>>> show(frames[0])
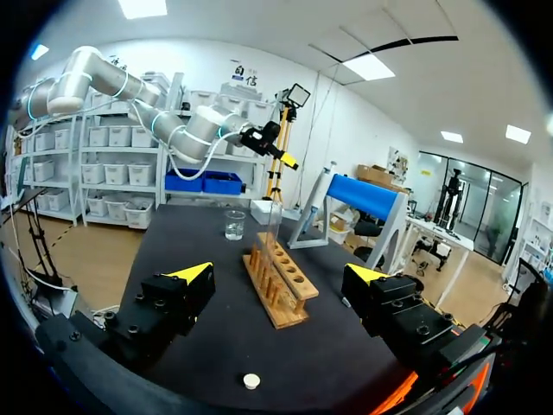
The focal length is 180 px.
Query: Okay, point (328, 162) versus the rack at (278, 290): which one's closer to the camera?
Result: rack at (278, 290)
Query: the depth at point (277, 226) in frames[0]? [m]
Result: 0.33
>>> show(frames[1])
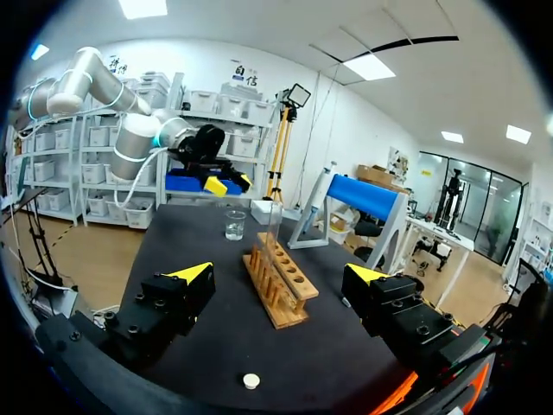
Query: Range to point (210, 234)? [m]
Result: 0.58
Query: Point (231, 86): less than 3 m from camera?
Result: yes
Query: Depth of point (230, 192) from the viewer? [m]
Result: 1.91
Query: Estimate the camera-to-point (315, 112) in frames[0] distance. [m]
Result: 2.69
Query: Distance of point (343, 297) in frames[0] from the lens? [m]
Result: 0.38
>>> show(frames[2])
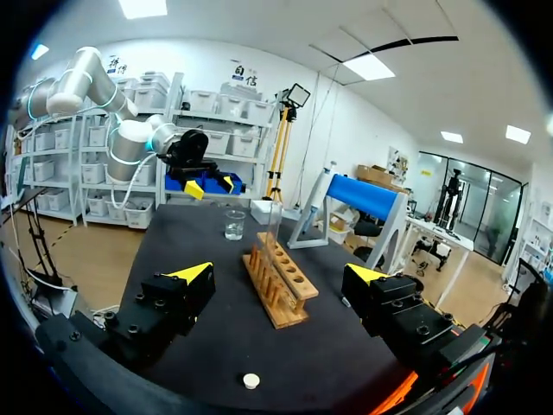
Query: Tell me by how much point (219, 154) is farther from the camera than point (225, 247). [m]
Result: 1.24
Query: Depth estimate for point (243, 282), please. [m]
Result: 0.39
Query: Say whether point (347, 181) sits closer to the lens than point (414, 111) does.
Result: yes
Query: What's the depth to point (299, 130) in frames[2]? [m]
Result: 2.67
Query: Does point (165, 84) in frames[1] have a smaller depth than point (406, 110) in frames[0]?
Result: yes
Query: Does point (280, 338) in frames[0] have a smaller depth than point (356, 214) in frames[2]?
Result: yes
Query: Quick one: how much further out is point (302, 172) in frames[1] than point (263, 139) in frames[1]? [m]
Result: 0.66
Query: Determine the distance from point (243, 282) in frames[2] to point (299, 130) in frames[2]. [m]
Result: 2.65
